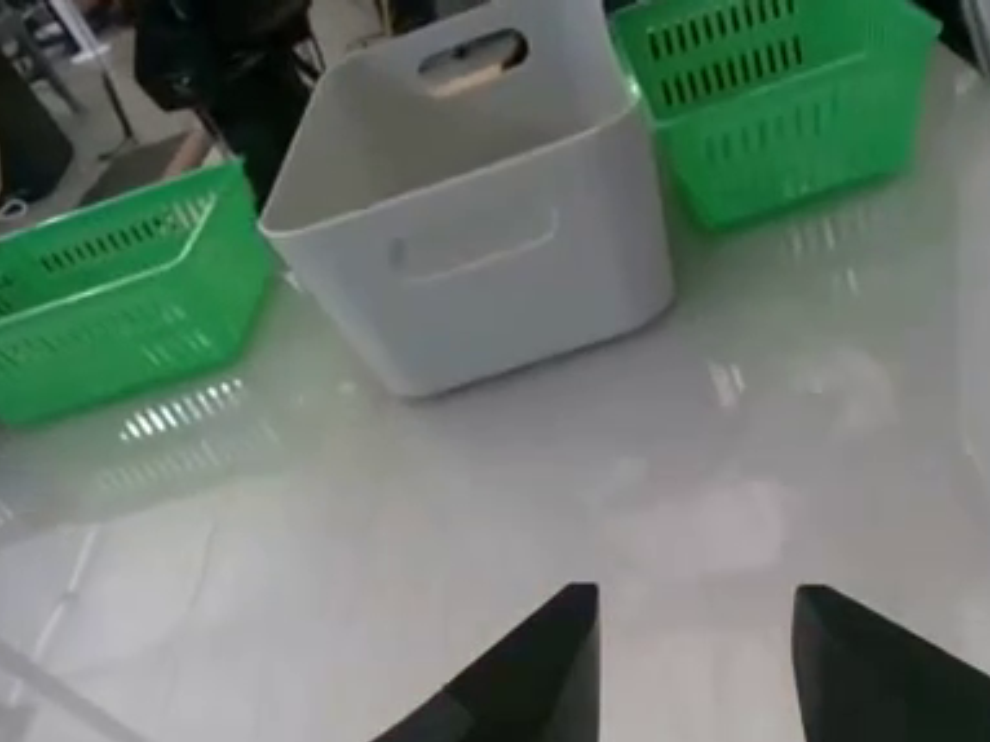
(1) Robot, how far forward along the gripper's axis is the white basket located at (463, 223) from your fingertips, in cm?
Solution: 18.4
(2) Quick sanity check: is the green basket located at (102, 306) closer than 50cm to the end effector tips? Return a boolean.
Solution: True
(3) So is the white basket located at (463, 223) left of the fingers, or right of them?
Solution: left
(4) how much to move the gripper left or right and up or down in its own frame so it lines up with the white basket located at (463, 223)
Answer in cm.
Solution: 6.2 left; 3.9 up
